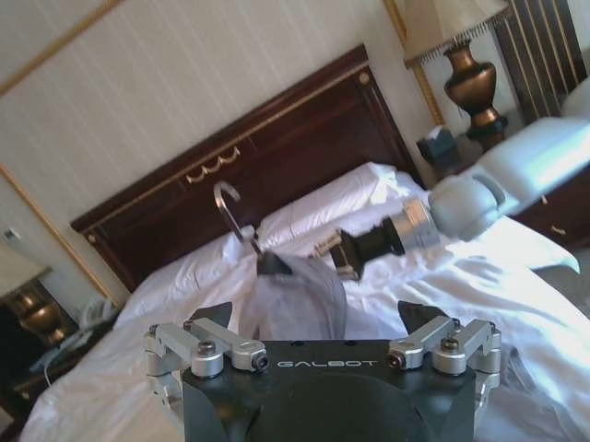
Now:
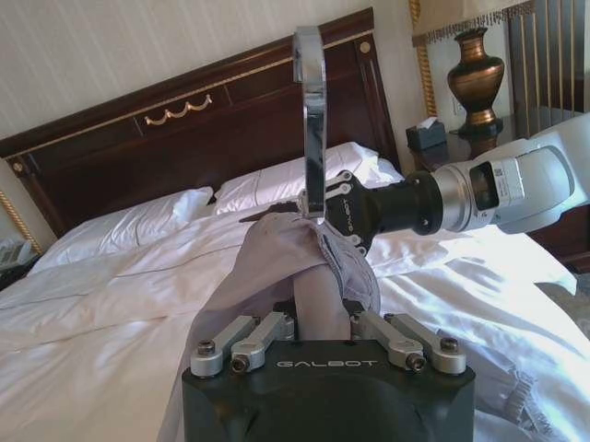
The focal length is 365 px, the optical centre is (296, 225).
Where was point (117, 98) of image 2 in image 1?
[161, 166]
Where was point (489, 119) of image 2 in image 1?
[492, 117]
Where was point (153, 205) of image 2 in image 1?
[205, 250]
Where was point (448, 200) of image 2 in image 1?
[407, 229]
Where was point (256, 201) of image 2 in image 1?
[292, 233]
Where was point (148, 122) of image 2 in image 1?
[190, 180]
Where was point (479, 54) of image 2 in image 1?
[469, 63]
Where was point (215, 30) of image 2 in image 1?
[232, 92]
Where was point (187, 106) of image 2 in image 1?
[219, 160]
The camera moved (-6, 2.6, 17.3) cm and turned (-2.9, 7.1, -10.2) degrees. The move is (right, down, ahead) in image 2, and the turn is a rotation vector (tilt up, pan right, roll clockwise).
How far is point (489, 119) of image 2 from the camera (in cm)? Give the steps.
Match in image 1: (492, 117)
Lens distortion: small
Corrected for the turn = (492, 117) rotated by (2.9, -7.1, 10.2) degrees = (456, 135)
Disparity in x = 456 - 489 = -33 px
Pixels from centre = 456 - 296 = 160 px
Depth = (focal length * move right - pixels from centre * move ahead) / disparity = (365 * (-6) - 160 * 17.3) / (-33) = (-2190 - 2768) / (-33) = -4958 / (-33) = 150.2 cm
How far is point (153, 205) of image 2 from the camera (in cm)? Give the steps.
Match in image 1: (205, 250)
Lens distortion: small
Corrected for the turn = (205, 250) rotated by (2.9, -7.1, 10.2) degrees = (154, 211)
Disparity in y = 211 - 205 = 6 px, too small to triangulate
Estimated depth ~ 179.6 cm
